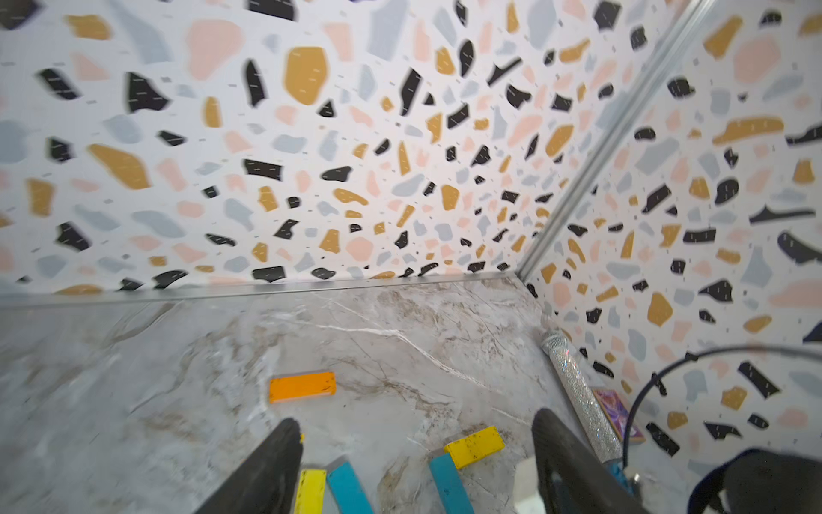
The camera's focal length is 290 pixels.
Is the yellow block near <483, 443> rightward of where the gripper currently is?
yep
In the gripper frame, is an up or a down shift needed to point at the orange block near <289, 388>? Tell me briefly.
The gripper should go down.
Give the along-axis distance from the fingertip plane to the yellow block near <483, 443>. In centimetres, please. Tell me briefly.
About 20.0 centimetres along the axis.
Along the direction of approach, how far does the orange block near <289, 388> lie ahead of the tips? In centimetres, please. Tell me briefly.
It's 21.9 centimetres.
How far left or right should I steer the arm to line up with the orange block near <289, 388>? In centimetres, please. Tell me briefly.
Maybe 15.8 centimetres left.
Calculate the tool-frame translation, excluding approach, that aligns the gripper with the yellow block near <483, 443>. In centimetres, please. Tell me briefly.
Move the gripper 11.2 centimetres right and 30.9 centimetres down.
